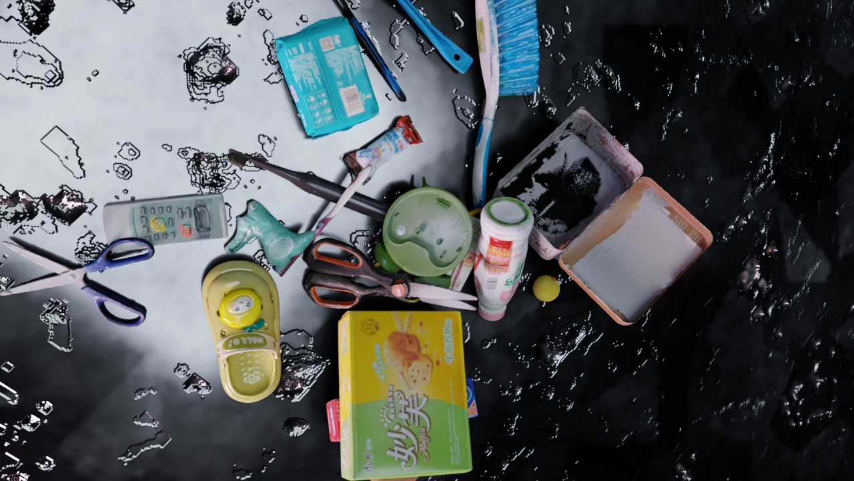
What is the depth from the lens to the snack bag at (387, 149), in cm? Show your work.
Edges: (350, 171), (414, 126)
Physical size across the view: about 10.2 cm
Size in pixels = sqrt((414 - 350)^2 + (171 - 126)^2) = 78 px
Focal length: about 610 px
Distance = focal length * physical size / size in pixels = 610 * 10.2 / 78 = 79.8 cm
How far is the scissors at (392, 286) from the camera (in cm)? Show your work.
Edges: (312, 243), (474, 310)
Physical size across the view: about 22.2 cm
Size in pixels = sqrt((474 - 312)^2 + (310 - 243)^2) = 175 px
Distance = focal length * physical size / size in pixels = 610 * 22.2 / 175 = 77.4 cm
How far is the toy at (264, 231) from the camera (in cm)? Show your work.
Edges: (236, 217), (301, 253)
Physical size across the view: about 9.3 cm
Size in pixels = sqrt((301 - 236)^2 + (253 - 217)^2) = 74 px
Distance = focal length * physical size / size in pixels = 610 * 9.3 / 74 = 76.7 cm
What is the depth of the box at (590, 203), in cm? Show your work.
Edges: (531, 150), (667, 287)
Physical size across the view: about 26.6 cm
Size in pixels = sqrt((667 - 531)^2 + (287 - 150)^2) = 193 px
Distance = focal length * physical size / size in pixels = 610 * 26.6 / 193 = 84.1 cm
